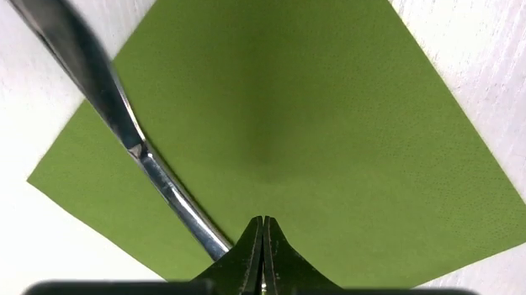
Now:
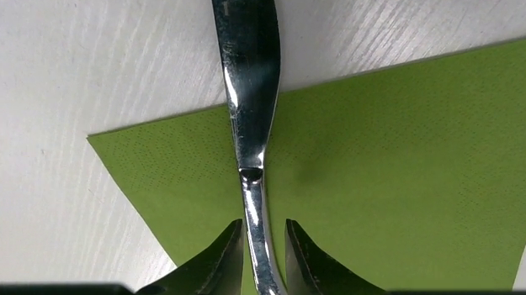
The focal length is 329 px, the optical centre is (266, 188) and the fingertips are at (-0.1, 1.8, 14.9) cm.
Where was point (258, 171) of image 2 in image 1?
[143, 146]
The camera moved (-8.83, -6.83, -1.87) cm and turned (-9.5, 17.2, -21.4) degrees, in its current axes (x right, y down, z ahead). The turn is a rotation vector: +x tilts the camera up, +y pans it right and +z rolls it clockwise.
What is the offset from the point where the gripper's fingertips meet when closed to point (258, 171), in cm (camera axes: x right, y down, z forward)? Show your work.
In image 1: (143, 146)
Lens distortion: small
With the camera's turn undone = (143, 146) rotated by (9.5, -17.2, 21.4) degrees = (47, 3)
Disparity in x = 47 − 258 = -211 px
Pixels from centre = 47 − 266 = -219 px
Depth = (focal length × move right − pixels from centre × move ahead) ÷ disparity = (329 × (-8.83) − (-219) × (-1.87)) ÷ (-211) = (-2905.07 − 409.53) ÷ (-211) = -3314.6 ÷ (-211) = 15.7 cm
Right of the camera = (x − centre x) × depth ÷ focal length = (258 − 266) × 15.7 ÷ 329 = -0.4 cm
Down from the camera = (y − centre y) × depth ÷ focal length = (171 − 188) × 15.7 ÷ 329 = -0.8 cm
From the fingertips = (right, down, depth) − fingertips = (-0.4, -0.8, 15.7) − (-0.1, 1.8, 14.9) = (-0.3, -2.6, 0.8) cm
Would closing now pinch that exact spot? no
